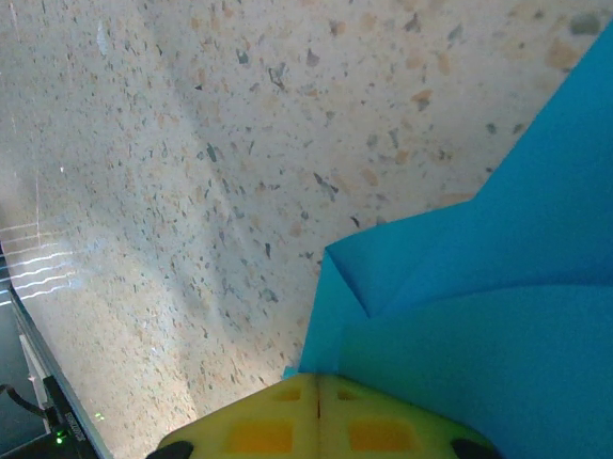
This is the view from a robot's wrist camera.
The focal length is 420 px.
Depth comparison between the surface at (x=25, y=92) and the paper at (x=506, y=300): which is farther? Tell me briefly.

The surface at (x=25, y=92) is more distant.

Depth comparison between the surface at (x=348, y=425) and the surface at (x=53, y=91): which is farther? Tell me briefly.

The surface at (x=53, y=91) is more distant.

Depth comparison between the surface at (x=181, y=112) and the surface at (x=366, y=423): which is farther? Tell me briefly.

The surface at (x=181, y=112) is more distant.

